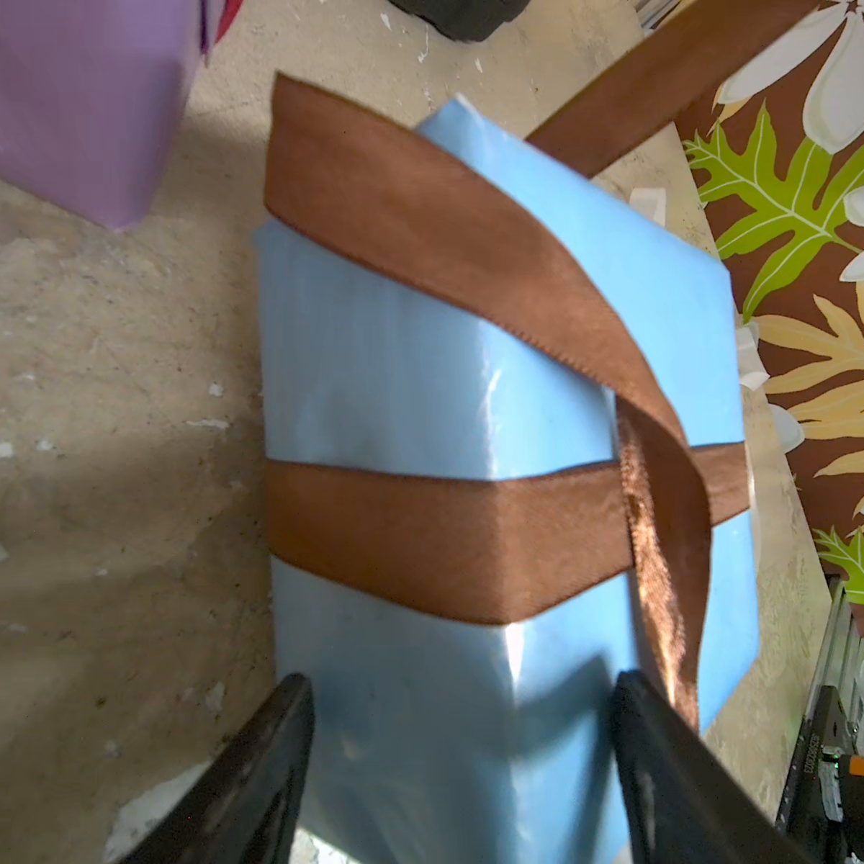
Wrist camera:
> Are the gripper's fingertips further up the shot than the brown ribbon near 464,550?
no
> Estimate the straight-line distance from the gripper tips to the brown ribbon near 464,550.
roughly 37 mm
